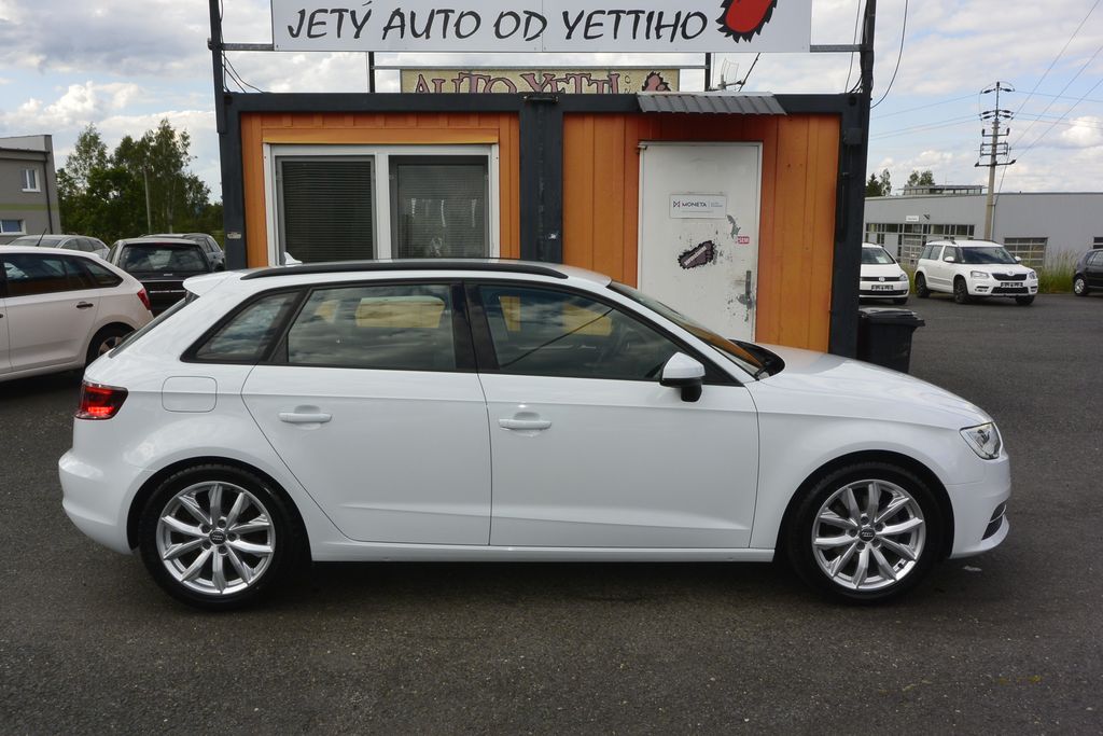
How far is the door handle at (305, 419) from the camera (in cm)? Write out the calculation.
Edges: (278, 418), (332, 418)
Physical size ≈ 20.9 cm
Apparent size = 332 - 278 = 54 px
Focal length ≈ 830 px
Depth = focal length × physical size / apparent size = 830 × 20.9 / 54 = 321.2 cm
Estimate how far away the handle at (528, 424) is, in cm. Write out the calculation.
Edges: (499, 424), (551, 425)
Physical size ≈ 20.8 cm
Apparent size = √((551 - 499)² + (425 - 424)²) = 52 px
Depth = focal length × physical size / apparent size = 830 × 20.8 / 52 = 332.0 cm
